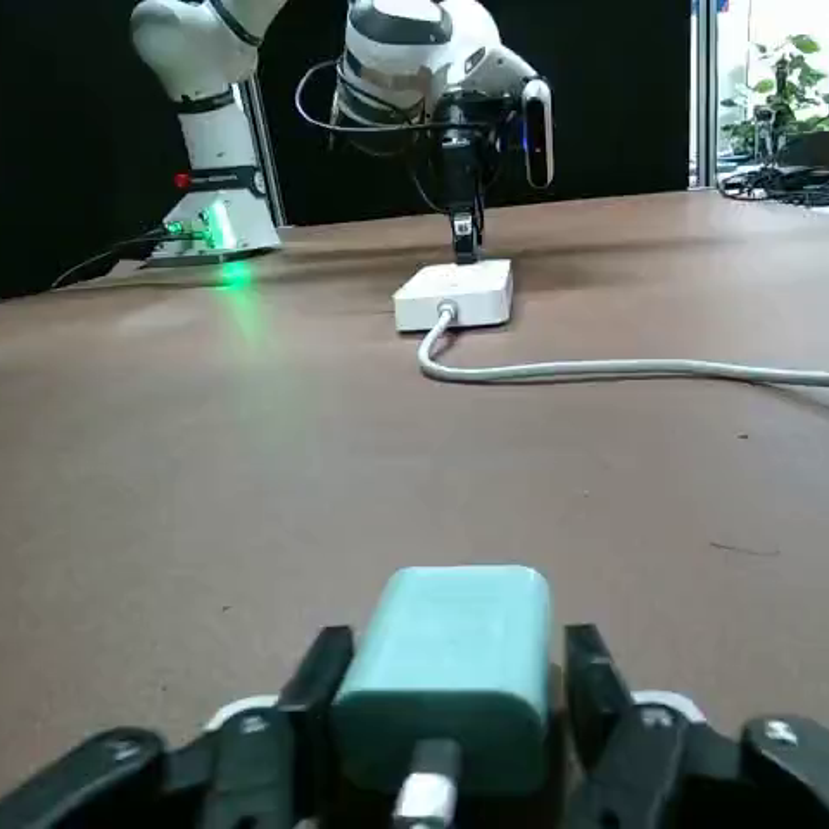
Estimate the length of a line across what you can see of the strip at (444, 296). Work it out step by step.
Real size ≈ 8.8 cm
Endpoints: (394, 301), (511, 291)
Size in the image = √((511 - 394)² + (301 - 291)²) = 117 px
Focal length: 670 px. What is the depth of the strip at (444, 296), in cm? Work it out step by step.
Distance = focal length · real size / size in the image = 670 · 8.8 / 117 = 50.4 cm
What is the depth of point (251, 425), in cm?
35.0
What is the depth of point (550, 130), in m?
0.693
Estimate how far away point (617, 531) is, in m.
0.222
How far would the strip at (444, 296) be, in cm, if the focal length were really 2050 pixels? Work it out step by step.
Distance = focal length · real size / size in the image = 2050 · 8.8 / 117 = 154.2 cm
